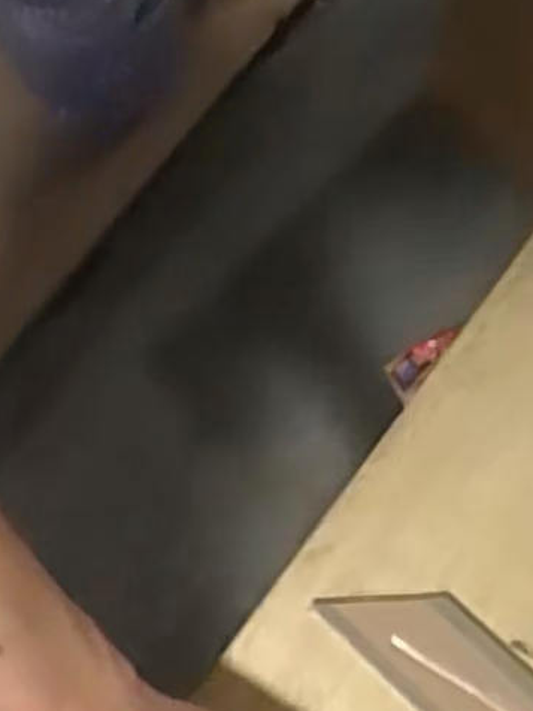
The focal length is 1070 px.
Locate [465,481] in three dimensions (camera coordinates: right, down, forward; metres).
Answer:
(0.097, 0.061, 0.522)

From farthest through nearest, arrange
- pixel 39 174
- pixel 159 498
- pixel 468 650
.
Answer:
pixel 159 498 > pixel 39 174 > pixel 468 650

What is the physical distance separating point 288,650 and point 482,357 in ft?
0.563

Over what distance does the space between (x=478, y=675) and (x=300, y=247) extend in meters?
1.159

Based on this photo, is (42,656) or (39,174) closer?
(42,656)

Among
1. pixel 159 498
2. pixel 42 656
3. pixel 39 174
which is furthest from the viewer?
pixel 159 498

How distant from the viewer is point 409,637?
1.637 ft

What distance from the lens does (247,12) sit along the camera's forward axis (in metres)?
1.382

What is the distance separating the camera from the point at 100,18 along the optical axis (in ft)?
3.938

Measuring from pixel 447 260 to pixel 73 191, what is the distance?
0.522m

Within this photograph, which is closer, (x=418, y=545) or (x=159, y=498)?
(x=418, y=545)

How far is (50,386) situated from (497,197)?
700mm

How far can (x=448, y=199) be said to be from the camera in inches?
59.93

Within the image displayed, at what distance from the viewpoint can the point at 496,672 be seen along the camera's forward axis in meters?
0.495

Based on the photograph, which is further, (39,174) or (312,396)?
(312,396)

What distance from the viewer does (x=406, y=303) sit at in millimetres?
1498

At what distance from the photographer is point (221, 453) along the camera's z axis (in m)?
1.511

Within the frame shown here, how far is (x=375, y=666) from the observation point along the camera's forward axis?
49.6cm

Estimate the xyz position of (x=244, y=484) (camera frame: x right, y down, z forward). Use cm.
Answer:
(-2.9, 17.4, 147.9)

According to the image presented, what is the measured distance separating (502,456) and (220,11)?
1.023 meters

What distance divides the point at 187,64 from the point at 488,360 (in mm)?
981

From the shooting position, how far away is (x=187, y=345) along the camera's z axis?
1.596 meters

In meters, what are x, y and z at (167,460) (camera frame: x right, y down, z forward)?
(-0.136, 0.144, 1.517)
